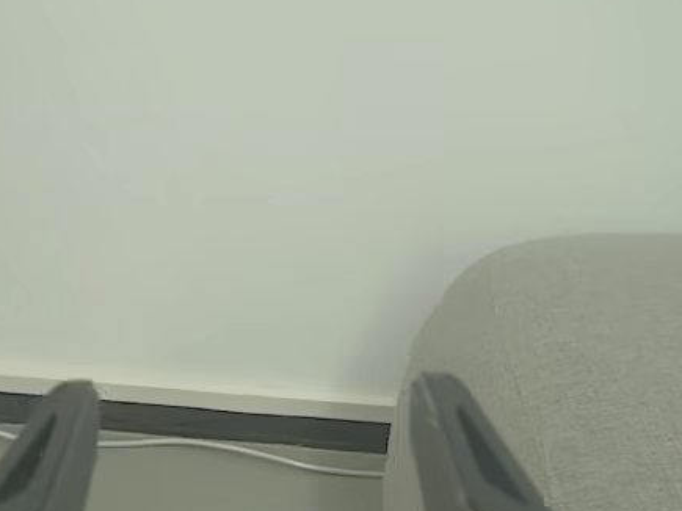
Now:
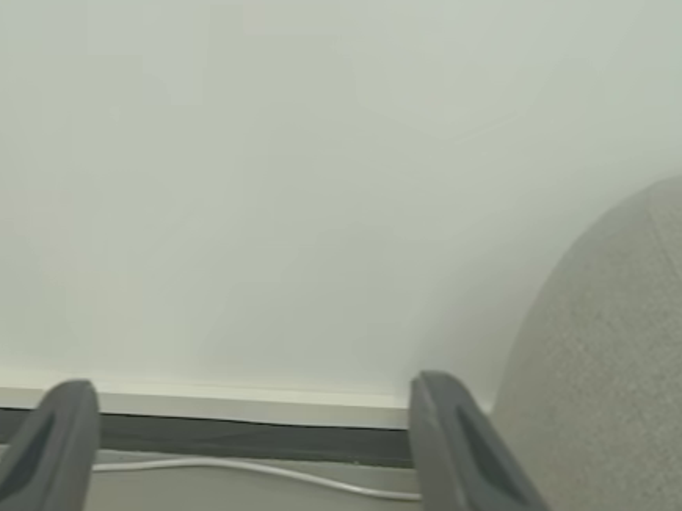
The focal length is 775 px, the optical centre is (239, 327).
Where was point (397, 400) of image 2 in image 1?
[339, 396]
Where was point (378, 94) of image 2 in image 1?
[324, 168]
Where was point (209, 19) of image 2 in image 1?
[202, 109]
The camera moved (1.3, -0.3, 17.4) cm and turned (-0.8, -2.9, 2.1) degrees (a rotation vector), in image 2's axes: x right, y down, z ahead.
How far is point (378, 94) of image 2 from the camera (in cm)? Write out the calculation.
In image 1: (324, 168)
Lens distortion: small
With the camera's turn undone = (324, 168) rotated by (0.8, 2.9, -2.1) degrees = (358, 152)
Disparity in y = 152 - 94 = 58 px
Pixels from centre = 152 - 327 = -175 px
Depth = (focal length * move down - pixels from centre * move ahead) / disparity = (775 * (-0.3) - (-175) * 17.4) / 58 = (-232.5 - (-3045)) / 58 = 2812.5 / 58 = 48.5 cm
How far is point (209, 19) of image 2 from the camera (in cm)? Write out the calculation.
In image 1: (202, 109)
Lens distortion: small
With the camera's turn undone = (202, 109) rotated by (0.8, 2.9, -2.1) degrees = (233, 98)
Disparity in y = 98 - 19 = 79 px
Pixels from centre = 98 - 327 = -229 px
Depth = (focal length * move down - pixels from centre * move ahead) / disparity = (775 * (-0.3) - (-229) * 17.4) / 79 = (-232.5 - (-3984.6)) / 79 = 3752.1 / 79 = 47.5 cm
